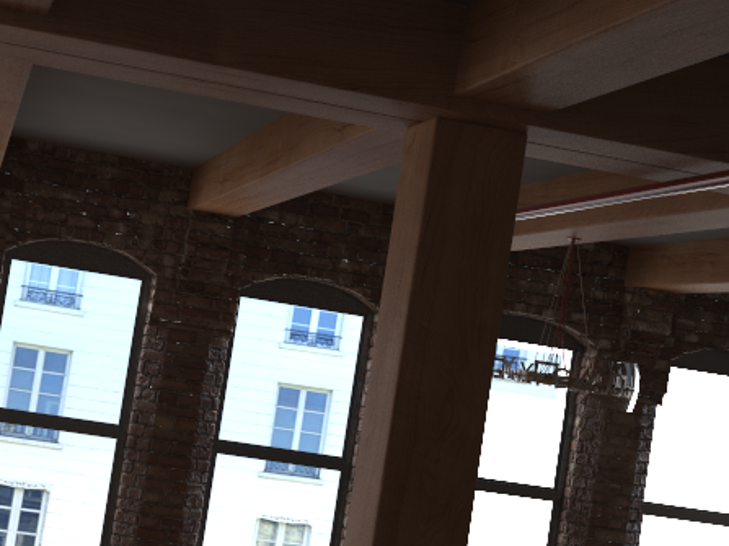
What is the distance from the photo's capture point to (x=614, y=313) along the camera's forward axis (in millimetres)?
9651

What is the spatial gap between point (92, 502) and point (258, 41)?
545 cm

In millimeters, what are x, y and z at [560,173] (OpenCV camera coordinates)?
(929, -477, 7060)

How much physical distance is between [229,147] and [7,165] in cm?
166

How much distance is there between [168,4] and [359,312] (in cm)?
551

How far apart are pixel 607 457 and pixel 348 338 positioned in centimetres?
188

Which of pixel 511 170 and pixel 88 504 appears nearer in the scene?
pixel 511 170

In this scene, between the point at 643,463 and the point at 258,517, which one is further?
the point at 643,463

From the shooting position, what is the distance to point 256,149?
6975mm

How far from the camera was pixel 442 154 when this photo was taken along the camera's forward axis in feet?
14.2

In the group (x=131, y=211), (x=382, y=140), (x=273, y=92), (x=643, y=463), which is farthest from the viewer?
(x=643, y=463)

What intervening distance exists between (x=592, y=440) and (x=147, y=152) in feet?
11.6

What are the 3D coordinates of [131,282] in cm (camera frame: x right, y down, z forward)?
(-147, 6, 901)

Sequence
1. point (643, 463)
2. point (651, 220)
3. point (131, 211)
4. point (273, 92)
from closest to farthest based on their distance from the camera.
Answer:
point (273, 92) → point (651, 220) → point (131, 211) → point (643, 463)

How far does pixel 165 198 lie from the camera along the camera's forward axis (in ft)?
29.0

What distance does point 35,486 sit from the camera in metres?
8.79

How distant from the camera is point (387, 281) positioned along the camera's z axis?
14.9 feet

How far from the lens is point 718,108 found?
14.6 feet

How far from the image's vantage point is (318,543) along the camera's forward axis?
9.28 meters

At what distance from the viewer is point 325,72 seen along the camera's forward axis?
410 centimetres

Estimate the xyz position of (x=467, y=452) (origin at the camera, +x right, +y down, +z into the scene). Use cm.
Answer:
(30, 53, 432)

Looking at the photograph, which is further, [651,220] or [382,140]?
[651,220]

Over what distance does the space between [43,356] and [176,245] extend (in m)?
1.09
